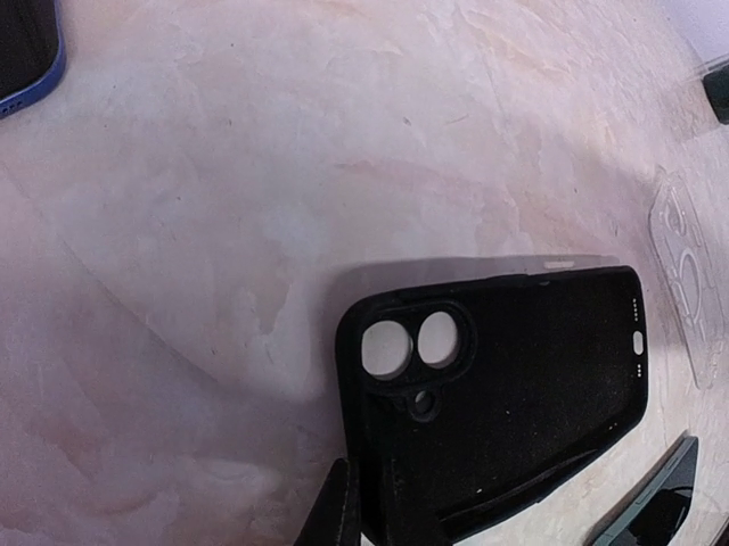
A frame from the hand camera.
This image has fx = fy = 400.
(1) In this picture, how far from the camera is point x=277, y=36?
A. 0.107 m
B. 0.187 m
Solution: A
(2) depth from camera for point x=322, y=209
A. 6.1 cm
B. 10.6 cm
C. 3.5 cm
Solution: B
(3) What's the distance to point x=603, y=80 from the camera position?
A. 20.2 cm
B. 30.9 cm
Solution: A
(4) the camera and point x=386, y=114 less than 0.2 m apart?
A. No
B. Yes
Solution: B
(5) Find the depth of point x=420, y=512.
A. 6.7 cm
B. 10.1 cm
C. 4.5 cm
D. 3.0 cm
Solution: A
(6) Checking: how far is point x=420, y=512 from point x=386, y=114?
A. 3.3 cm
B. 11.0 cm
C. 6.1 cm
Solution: B
